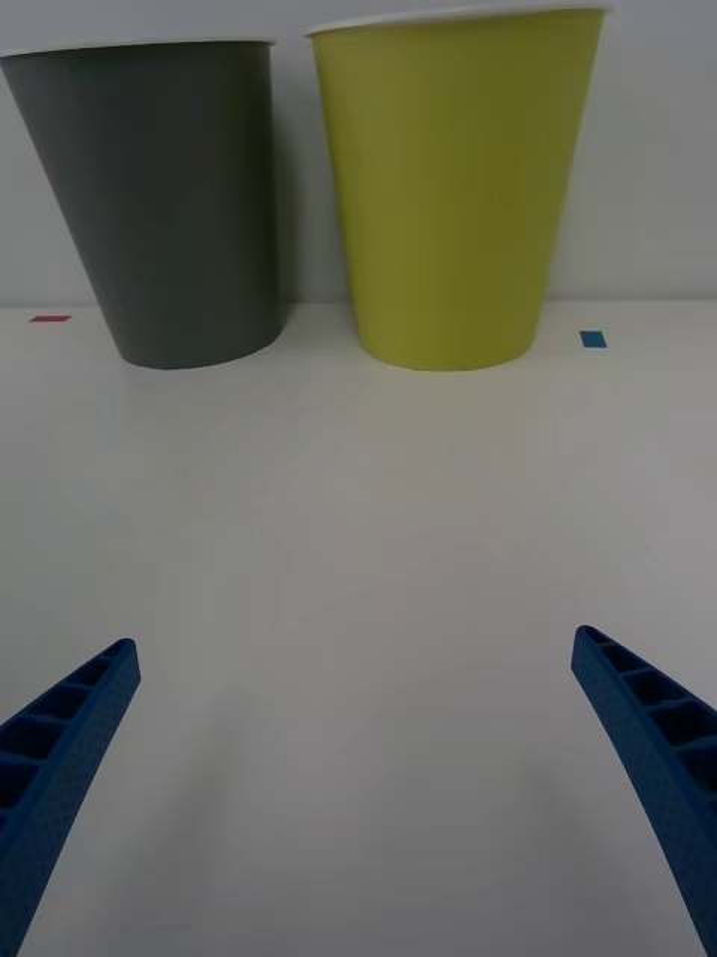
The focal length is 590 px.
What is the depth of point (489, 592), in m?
0.27
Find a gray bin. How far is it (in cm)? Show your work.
Pixel: (165, 184)
Endpoints: (134, 45), (147, 365)
Apparent size = √((147 - 134)² + (365 - 45)²) = 320 px
Actual size ≈ 23.2 cm
Depth = focal length × actual size / apparent size = 590 × 23.2 / 320 = 42.8 cm
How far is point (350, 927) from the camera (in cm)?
16.9
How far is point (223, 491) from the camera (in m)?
0.35
